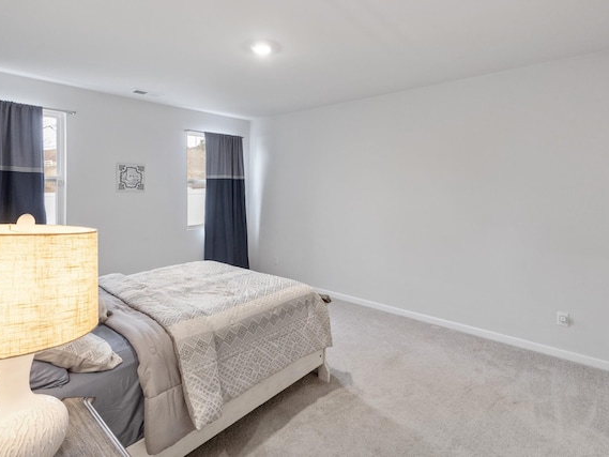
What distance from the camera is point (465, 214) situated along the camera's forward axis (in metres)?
3.36

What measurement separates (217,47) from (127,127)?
2013 millimetres

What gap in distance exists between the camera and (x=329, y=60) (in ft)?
9.35

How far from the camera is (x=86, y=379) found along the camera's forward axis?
58.5 inches

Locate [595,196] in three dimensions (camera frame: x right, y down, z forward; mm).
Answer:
(2224, -244, 2679)

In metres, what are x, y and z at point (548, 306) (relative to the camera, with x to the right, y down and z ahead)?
(2.05, 0.66, 2.95)

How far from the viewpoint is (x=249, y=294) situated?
2270mm

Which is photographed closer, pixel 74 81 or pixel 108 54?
pixel 108 54

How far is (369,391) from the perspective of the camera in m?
2.40

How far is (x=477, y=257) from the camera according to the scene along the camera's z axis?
3.31 meters

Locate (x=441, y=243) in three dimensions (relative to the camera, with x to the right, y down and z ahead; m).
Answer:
(1.37, 0.15, 3.53)

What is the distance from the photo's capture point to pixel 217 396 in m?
1.76

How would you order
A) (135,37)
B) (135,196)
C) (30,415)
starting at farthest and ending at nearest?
(135,196) → (135,37) → (30,415)

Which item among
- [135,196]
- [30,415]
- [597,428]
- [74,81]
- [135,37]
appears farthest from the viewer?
[135,196]

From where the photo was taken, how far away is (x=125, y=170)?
4.09 m

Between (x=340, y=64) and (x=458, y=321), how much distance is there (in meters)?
2.63

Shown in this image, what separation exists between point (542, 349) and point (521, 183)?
4.65 feet

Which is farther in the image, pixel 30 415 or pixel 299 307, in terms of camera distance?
pixel 299 307

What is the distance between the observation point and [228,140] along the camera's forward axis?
500cm

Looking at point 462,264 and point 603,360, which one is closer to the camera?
point 603,360

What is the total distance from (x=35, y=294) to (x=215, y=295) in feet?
4.95

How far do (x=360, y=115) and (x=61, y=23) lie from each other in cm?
281

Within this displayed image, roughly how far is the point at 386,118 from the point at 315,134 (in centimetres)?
103
